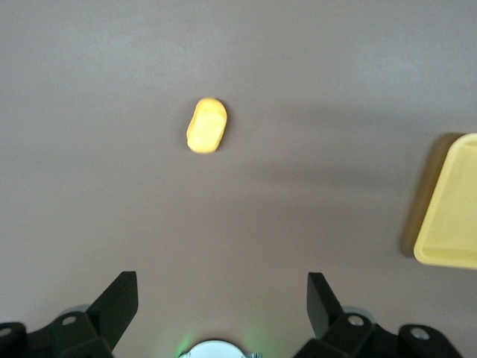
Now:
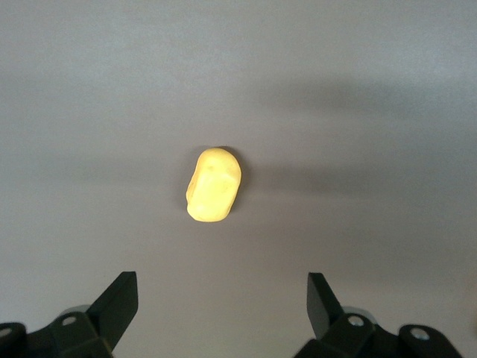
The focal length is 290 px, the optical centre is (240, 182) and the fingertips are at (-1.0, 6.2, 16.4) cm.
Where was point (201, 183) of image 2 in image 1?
[198, 121]
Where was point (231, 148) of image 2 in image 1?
[221, 100]
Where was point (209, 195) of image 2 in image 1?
[204, 129]
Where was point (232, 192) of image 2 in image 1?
[220, 127]
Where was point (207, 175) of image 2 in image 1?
[203, 115]
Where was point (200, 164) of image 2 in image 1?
[197, 108]
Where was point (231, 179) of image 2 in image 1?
[220, 118]
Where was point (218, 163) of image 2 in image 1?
[211, 106]
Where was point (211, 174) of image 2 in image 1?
[206, 114]
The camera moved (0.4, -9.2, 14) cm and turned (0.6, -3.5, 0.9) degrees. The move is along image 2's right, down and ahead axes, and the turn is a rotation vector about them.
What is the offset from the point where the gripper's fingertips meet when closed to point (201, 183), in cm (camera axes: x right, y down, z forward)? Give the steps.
Same point in image 1: (198, 121)
Lens distortion: small
With the camera's turn undone = (198, 121) rotated by (-0.6, 3.5, -0.9) degrees = (215, 125)
Shift in y = 125 - 183 = -58 px
Pixels from centre = 125 - 182 = -57 px
Depth = (focal length * move down - pixels from centre * move ahead) / shift = (290 * (-9.2) - (-57) * 14) / (-58) = (-2668 - (-798)) / (-58) = -1870 / (-58) = 32.2 cm
Right of the camera = (x - centre x) * depth / focal length = (201 - 240) * 32.2 / 290 = -4.3 cm
Down from the camera = (y - centre y) * depth / focal length = (183 - 182) * 32.2 / 290 = 0.1 cm
Offset = (right, down, depth) - fingertips = (-4.3, 0.1, 32.2) - (-1.0, 6.2, 16.4) = (-3.3, -6.1, 15.8) cm
Would closing now pinch that exact spot? no
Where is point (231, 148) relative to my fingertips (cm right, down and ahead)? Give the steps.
Same point in image 1: (221, 100)
Lens distortion: small
With the camera's turn undone = (221, 100) rotated by (-0.6, 3.5, -0.9) degrees = (238, 104)
Shift in y = 104 - 148 = -44 px
Pixels from centre = 104 - 182 = -78 px
Depth = (focal length * move down - pixels from centre * move ahead) / shift = (290 * (-9.2) - (-78) * 14) / (-44) = (-2668 - (-1092)) / (-44) = -1576 / (-44) = 35.8 cm
Right of the camera = (x - centre x) * depth / focal length = (231 - 240) * 35.8 / 290 = -1.1 cm
Down from the camera = (y - centre y) * depth / focal length = (148 - 182) * 35.8 / 290 = -4.2 cm
Offset = (right, down, depth) - fingertips = (-1.1, -4.2, 35.8) - (-1.0, 6.2, 16.4) = (-0.1, -10.4, 19.4) cm
Would closing now pinch that exact spot? no
